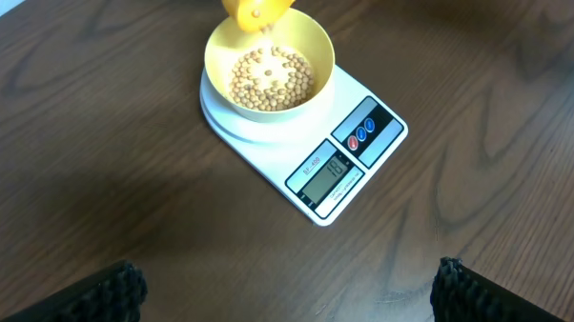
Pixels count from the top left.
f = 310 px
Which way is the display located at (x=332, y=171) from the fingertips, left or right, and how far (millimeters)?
Right 42 millimeters
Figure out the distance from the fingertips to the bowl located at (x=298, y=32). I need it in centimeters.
Approx. 28.0 centimeters
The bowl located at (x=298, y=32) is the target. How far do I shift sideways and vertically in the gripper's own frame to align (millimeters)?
Right 8 millimeters, up 61 millimeters
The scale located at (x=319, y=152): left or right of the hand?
Right
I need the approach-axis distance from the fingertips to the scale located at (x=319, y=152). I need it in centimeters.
Approx. 22.6 centimeters
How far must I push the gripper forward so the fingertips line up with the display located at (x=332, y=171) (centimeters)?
Approx. 21.4 centimeters
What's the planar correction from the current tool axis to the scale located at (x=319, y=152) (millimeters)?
Right 30 millimeters, down 51 millimeters
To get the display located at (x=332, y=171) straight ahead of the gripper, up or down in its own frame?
Down
